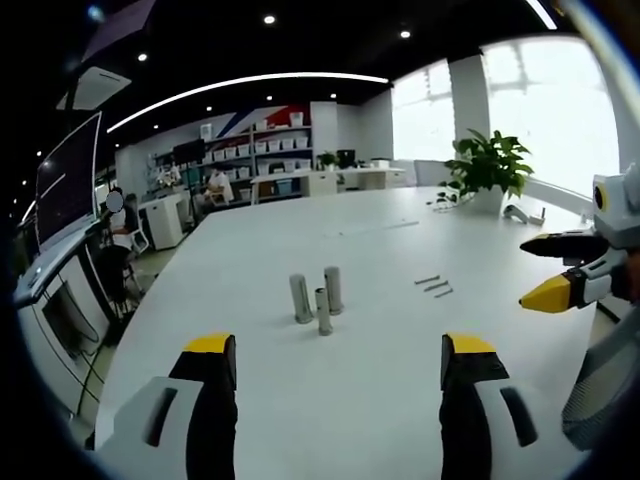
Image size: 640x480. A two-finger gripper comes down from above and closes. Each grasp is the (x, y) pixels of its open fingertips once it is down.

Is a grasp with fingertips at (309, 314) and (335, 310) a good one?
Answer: Yes

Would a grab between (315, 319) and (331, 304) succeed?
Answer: Yes

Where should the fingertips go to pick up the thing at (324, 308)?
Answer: [[309, 305], [337, 317]]

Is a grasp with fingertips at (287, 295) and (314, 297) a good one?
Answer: Yes

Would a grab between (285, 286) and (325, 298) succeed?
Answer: No

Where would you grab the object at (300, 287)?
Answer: [[285, 300], [315, 295]]

